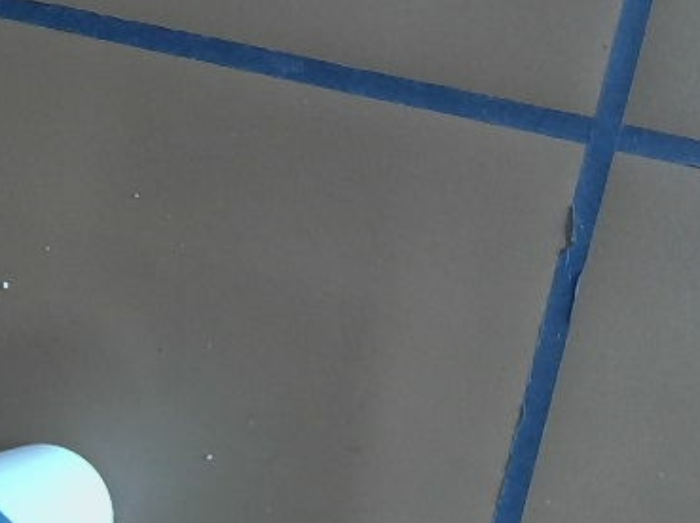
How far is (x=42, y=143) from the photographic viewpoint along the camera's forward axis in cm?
34.5

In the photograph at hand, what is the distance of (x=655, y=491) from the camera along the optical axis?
33.0 cm

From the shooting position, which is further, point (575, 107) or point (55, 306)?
point (55, 306)

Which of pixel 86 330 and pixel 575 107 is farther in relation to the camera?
pixel 86 330

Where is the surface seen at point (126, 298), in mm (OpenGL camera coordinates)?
(-89, -15, -346)

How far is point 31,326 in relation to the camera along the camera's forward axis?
35.0 centimetres

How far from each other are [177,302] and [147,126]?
7.0 cm

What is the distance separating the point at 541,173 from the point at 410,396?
0.321ft

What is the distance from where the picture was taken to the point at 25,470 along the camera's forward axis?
0.306 meters

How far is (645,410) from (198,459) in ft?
0.563

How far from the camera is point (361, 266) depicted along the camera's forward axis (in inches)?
13.24

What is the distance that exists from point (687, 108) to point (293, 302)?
6.40 inches

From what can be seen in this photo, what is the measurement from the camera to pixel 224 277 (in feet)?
1.120

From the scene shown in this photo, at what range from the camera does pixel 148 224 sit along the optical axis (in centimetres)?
34.3

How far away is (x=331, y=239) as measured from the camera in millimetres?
337

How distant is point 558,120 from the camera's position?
1.070 ft

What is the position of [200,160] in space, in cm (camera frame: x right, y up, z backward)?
(-5.9, 4.0, -34.0)

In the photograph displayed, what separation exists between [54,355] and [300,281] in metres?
0.105

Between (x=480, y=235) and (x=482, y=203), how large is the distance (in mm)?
12

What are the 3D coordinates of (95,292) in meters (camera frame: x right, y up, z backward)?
(-0.101, -0.012, -0.347)
